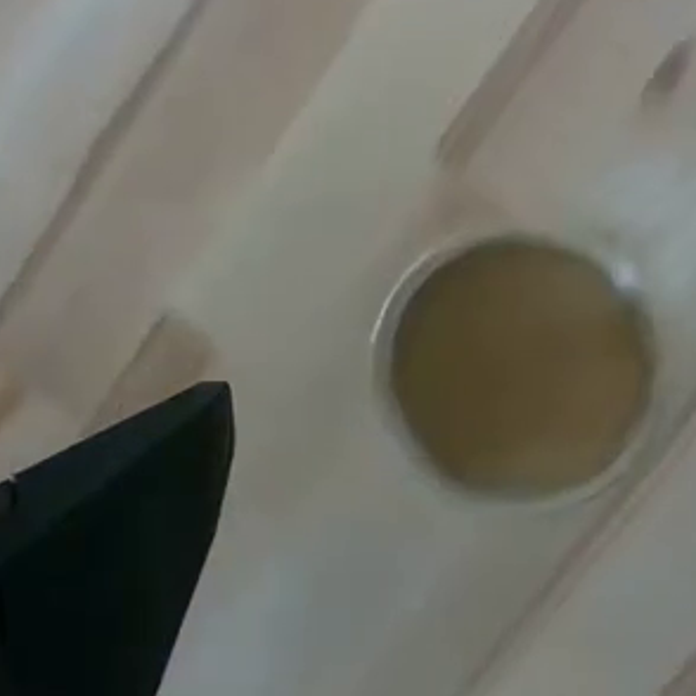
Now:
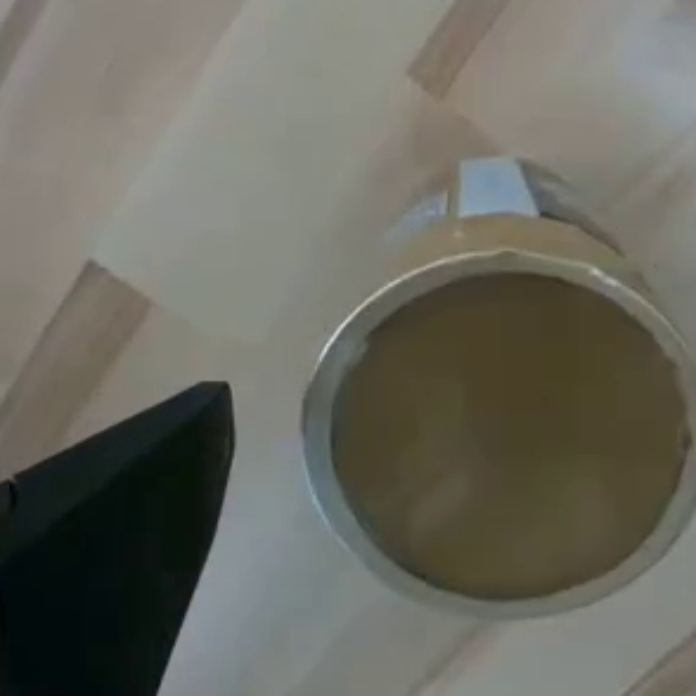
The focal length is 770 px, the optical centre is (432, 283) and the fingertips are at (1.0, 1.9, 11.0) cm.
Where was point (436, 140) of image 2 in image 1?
[454, 209]
